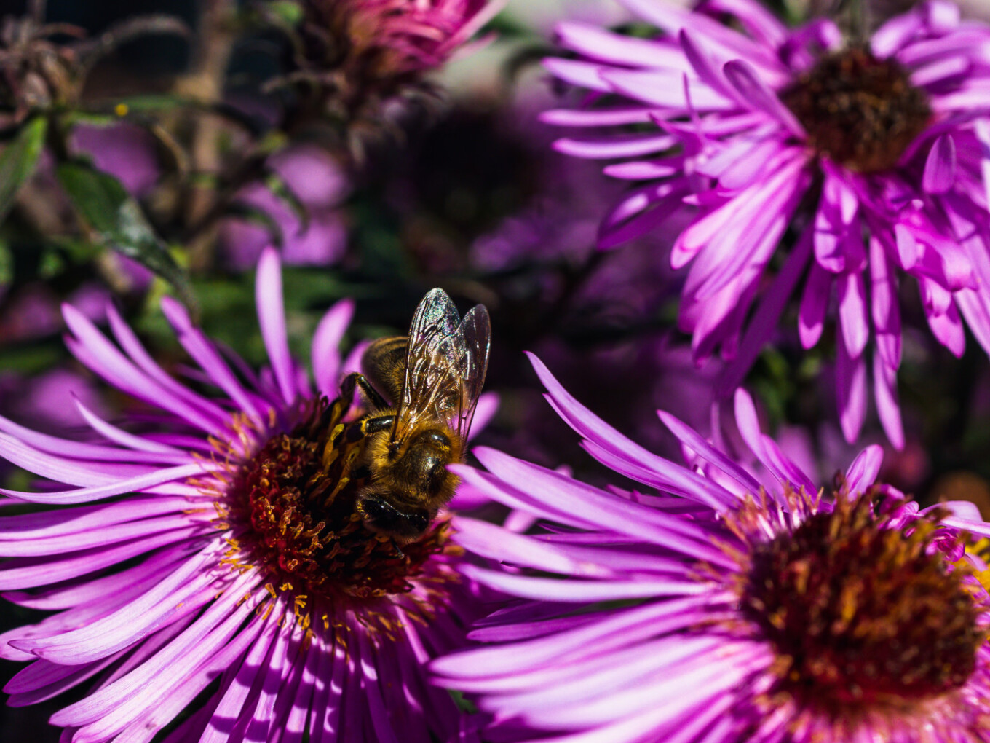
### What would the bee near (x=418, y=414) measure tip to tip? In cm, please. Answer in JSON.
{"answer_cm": 1.4}

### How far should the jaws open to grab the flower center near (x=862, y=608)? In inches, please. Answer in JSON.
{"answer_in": 0.5}

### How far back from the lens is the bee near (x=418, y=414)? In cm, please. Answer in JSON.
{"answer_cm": 7.8}

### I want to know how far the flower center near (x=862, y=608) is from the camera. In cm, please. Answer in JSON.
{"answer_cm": 6.8}

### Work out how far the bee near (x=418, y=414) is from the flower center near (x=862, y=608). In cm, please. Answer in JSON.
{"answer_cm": 2.6}

